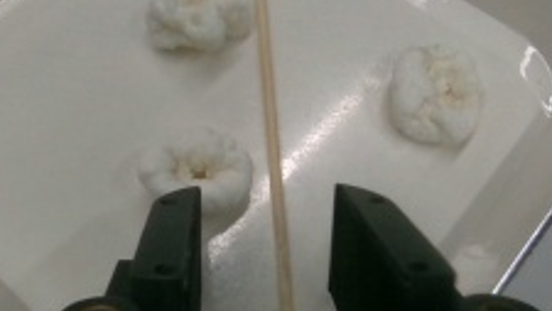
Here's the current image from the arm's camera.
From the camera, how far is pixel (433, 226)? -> 4.9 inches
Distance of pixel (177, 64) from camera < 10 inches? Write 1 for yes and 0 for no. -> 1
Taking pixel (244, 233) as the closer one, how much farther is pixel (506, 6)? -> 1.2 inches
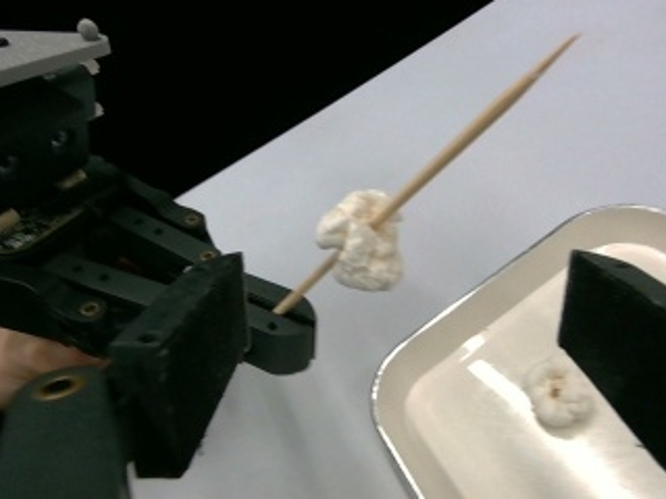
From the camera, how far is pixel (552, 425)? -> 6.2 inches
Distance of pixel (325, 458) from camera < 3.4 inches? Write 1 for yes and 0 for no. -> 0
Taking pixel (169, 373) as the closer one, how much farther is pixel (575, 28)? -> 12.2 inches
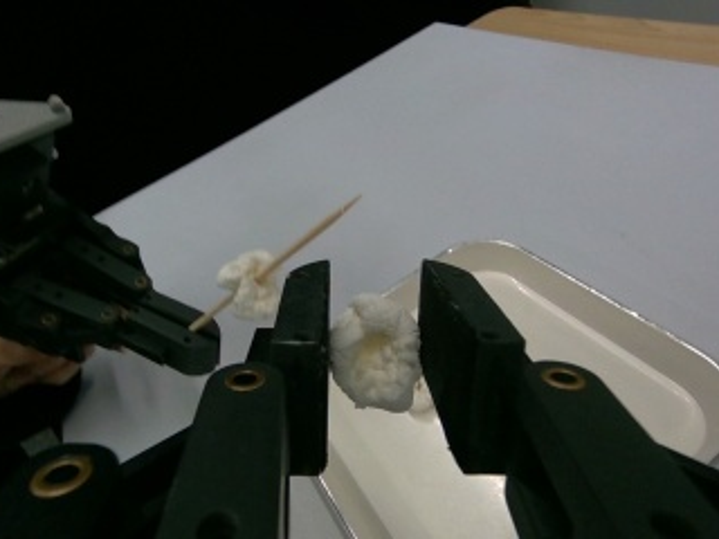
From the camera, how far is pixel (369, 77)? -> 21.6 inches
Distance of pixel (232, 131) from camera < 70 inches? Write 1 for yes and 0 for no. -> 1
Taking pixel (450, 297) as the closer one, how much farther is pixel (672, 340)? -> 4.7 inches
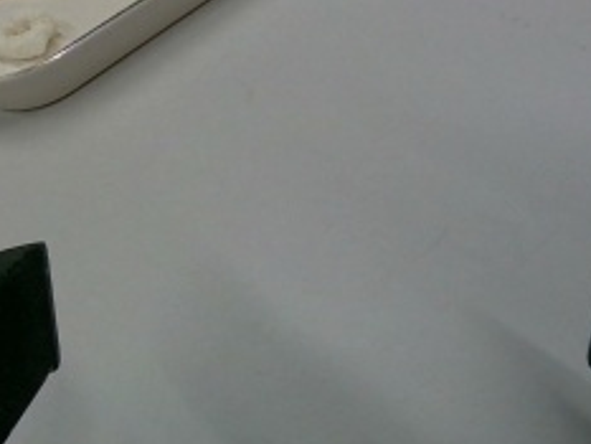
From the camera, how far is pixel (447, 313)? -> 4.8 inches
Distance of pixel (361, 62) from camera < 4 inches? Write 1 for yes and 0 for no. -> 0
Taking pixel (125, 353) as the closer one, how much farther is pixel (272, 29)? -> 2.7 inches
